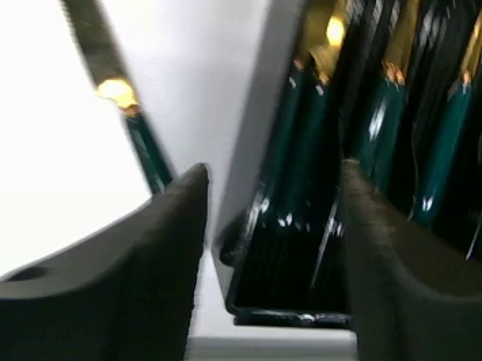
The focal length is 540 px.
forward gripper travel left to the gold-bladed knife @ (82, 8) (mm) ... 99
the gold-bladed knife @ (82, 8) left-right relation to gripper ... left
